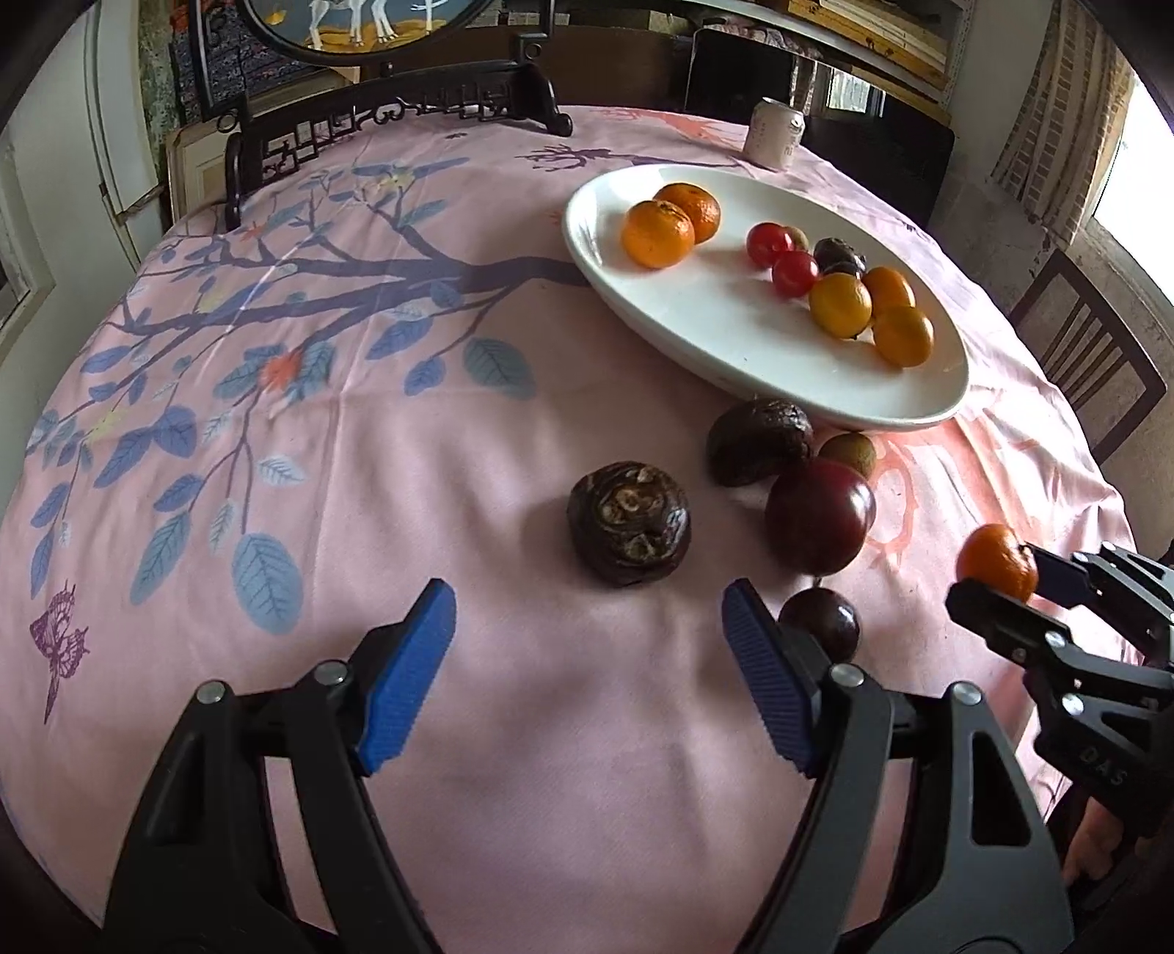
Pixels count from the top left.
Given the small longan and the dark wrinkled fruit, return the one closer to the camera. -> Going with the dark wrinkled fruit.
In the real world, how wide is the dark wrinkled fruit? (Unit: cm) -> 3.7 cm or so.
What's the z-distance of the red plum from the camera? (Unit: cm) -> 12.8 cm, roughly.
